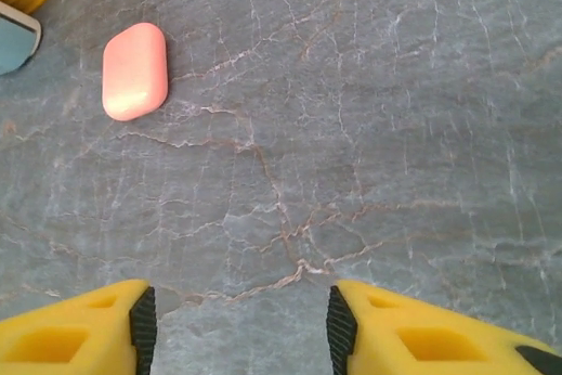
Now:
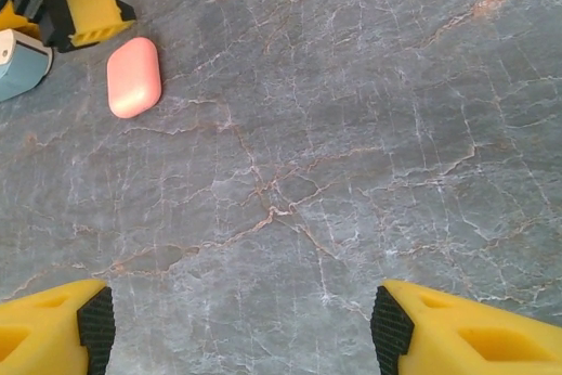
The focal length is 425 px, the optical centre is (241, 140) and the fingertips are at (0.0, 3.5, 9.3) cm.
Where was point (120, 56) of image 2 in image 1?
[120, 43]
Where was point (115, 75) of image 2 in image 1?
[112, 65]
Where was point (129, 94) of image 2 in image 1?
[128, 91]
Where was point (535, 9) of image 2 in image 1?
out of view
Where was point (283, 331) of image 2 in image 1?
out of view
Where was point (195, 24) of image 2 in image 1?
[215, 12]
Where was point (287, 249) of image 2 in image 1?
[319, 320]
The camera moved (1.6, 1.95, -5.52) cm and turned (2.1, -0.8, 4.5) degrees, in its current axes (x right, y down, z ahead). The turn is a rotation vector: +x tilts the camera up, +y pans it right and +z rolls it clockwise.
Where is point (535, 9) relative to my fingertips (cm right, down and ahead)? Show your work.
Same point in image 1: out of view, so can't triangulate
Depth by eye ≈ 19.3 cm
Right of the camera ≈ 13.5 cm
Down from the camera ≈ -6.0 cm
Offset = (right, down, depth) - fingertips = (13.5, -6.0, 19.3) - (0.0, 3.5, 9.3) = (13.5, -9.5, 10.0) cm
Between the fingers? no
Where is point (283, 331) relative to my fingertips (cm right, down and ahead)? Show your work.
Same point in image 1: out of view, so can't triangulate
Depth by eye ≈ 21.5 cm
Right of the camera = (x - centre x) × depth / focal length = (283 - 241) × 21.5 / 425 = 2.1 cm
Down from the camera = (y - centre y) × depth / focal length = (331 - 140) × 21.5 / 425 = 9.7 cm
Offset = (right, down, depth) - fingertips = (2.1, 9.7, 21.5) - (0.0, 3.5, 9.3) = (2.1, 6.2, 12.2) cm
Between the fingers? no
